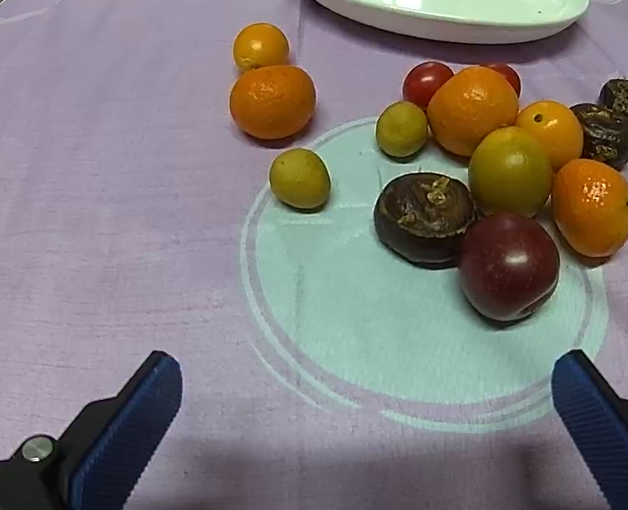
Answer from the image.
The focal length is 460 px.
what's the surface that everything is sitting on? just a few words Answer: a light purple cloth with a pale green circle
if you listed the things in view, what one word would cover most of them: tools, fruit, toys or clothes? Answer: fruit
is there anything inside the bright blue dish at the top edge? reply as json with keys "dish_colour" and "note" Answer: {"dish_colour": "white", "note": "the dish at the top edge isn't blue, it's white, and the part in view looks empty"}
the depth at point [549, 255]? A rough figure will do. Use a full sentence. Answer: From the look of it, point [549, 255] is 6 inches from the camera.
